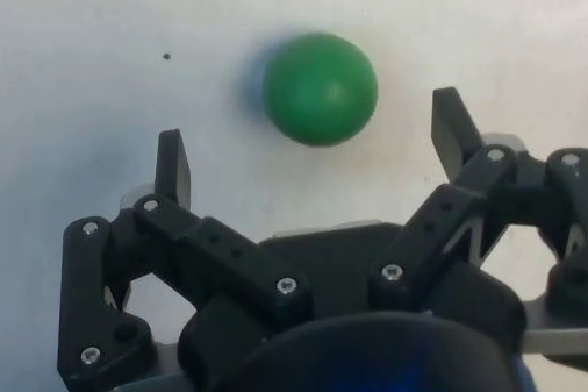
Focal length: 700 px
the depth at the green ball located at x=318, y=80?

Estimated at 25.7 cm.

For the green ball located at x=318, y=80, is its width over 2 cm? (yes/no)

yes

